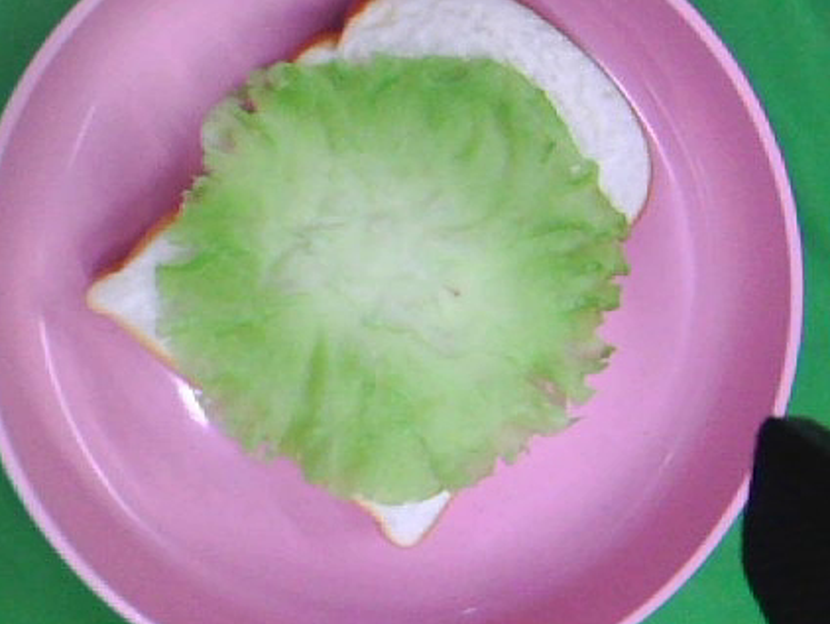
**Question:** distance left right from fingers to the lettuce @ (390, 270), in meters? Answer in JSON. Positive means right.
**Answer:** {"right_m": 0.010}

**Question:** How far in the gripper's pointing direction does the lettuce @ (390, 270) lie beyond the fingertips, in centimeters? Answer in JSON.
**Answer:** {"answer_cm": 12.4}

